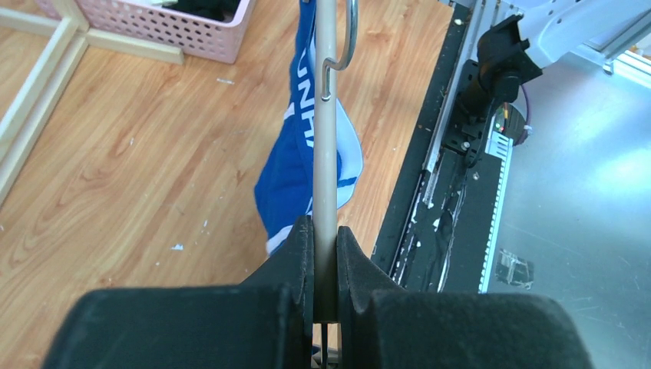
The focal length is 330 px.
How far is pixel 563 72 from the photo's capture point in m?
0.641

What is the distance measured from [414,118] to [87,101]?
47.5 cm

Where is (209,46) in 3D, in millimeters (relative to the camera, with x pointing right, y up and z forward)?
(-175, 203, 474)

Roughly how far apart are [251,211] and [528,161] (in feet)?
1.473

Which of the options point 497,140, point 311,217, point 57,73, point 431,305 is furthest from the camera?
point 497,140

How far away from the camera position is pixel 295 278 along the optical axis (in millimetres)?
85

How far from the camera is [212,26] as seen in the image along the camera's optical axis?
17.21 inches

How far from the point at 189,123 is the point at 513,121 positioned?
521 mm

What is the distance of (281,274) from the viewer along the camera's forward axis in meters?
0.089

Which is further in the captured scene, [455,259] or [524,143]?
[524,143]

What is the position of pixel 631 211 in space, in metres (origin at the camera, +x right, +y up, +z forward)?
(0.496, -0.040, 0.541)

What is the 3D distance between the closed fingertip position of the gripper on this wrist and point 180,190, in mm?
335

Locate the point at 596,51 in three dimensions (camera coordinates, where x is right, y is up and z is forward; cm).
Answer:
(54.9, 28.1, 67.6)

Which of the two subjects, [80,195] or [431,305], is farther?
[80,195]

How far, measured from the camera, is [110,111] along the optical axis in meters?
0.444

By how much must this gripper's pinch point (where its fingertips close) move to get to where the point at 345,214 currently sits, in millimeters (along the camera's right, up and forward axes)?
(19, -17, 304)

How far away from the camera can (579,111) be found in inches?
23.94

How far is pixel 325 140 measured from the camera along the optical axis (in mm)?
141

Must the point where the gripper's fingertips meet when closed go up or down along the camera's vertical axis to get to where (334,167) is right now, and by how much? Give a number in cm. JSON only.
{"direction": "up", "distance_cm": 2.7}

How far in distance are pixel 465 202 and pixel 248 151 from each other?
0.323 m

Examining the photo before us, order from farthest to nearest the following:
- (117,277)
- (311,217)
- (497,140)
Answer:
(497,140) → (117,277) → (311,217)

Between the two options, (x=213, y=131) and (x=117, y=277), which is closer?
(x=117, y=277)

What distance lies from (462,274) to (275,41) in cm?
45.6

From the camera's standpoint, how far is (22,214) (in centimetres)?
37.9

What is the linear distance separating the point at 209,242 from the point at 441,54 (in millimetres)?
517

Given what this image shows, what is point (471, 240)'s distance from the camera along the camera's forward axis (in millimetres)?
467

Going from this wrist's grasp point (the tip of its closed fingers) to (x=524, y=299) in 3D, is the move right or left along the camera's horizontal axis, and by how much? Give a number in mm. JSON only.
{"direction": "right", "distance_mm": 21}
